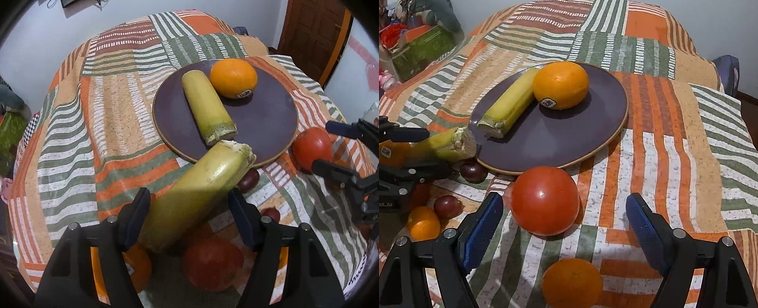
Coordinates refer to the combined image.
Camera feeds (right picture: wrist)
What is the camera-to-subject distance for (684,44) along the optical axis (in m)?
0.365

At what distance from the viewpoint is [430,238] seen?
10.8cm

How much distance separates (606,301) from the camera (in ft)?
0.309

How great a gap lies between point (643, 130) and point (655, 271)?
13.5 cm

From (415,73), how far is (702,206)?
170.0cm

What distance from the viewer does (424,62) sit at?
0.772 meters

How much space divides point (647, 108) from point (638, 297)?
19.3cm

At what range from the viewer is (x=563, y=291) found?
0.267ft

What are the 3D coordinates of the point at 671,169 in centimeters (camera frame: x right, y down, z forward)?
(9.4, 1.5, 15.1)

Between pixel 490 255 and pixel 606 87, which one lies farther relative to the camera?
pixel 606 87

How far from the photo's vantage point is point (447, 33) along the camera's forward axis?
1.031m

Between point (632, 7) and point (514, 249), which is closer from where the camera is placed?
point (514, 249)

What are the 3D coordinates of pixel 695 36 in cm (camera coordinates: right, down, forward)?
(88.0, -79.0, 85.3)

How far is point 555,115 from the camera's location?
0.204m

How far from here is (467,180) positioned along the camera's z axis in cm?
16.1

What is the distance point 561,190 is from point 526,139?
9.5 cm

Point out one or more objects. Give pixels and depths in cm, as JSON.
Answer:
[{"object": "orange", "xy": [561, 84], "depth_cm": 17.4}, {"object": "dark purple plate", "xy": [584, 136], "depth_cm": 17.4}, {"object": "red tomato", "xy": [545, 200], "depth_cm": 10.3}]

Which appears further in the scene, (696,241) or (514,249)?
(514,249)
